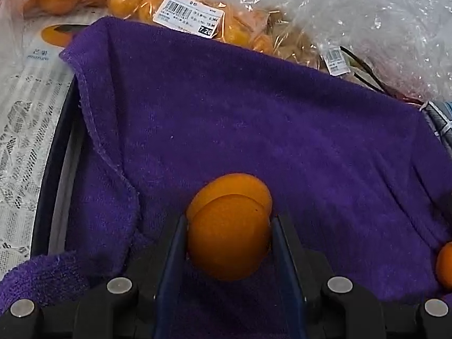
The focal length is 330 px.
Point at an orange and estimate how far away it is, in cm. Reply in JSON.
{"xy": [228, 232], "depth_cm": 11.5}
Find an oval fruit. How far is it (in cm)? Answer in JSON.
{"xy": [237, 182], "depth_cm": 15.0}
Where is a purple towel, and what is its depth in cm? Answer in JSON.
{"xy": [178, 110], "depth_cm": 21.7}
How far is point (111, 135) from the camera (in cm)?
16.4
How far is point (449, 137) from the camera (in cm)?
28.9
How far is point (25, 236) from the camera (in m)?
0.124
